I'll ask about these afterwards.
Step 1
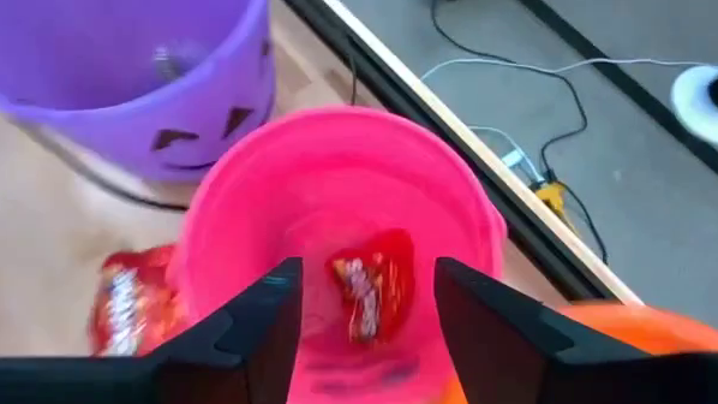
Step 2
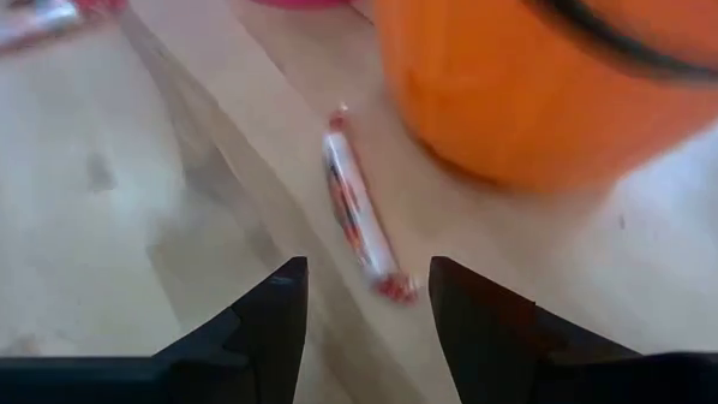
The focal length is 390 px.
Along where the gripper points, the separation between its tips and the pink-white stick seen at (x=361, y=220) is 4.3 cm.
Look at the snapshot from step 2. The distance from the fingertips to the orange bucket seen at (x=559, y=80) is 6.6 cm.
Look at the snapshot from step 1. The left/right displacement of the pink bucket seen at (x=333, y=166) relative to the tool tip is 1.6 cm to the left.
